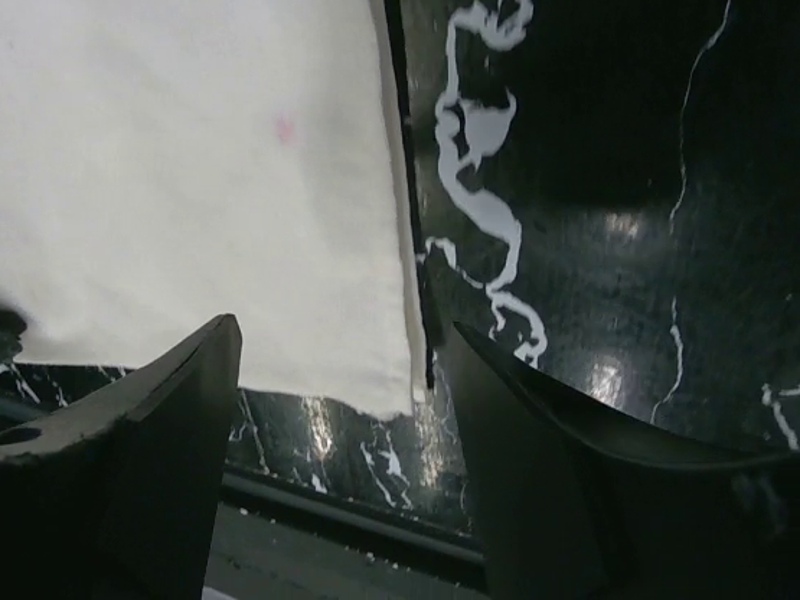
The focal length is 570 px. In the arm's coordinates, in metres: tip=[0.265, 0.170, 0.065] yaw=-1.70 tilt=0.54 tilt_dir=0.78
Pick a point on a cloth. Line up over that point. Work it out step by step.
Cloth: at (131, 110)
Where the gripper would land: (408, 239)
Offset right in the picture ~ -0.112 m
Offset up in the picture ~ 0.032 m
Picture right, in the arm's axes = (cos(yaw), sin(yaw)) = (cos(-1.70), sin(-1.70)) = (-0.129, -0.992)
Picture up, in the arm's axes = (-sin(yaw), cos(yaw)) = (0.992, -0.129)
Move = offset right * picture right + offset up * picture up = -0.112 * (-0.129, -0.992) + 0.032 * (0.992, -0.129) = (0.046, 0.107) m
Goal = tip + move = (0.265, 0.170) + (0.046, 0.107) = (0.311, 0.277) m
Distance to move = sqrt(0.046**2 + 0.107**2) = 0.116 m
Lined up to begin with (within 0.02 m)? 0.116 >= 0.02, so no
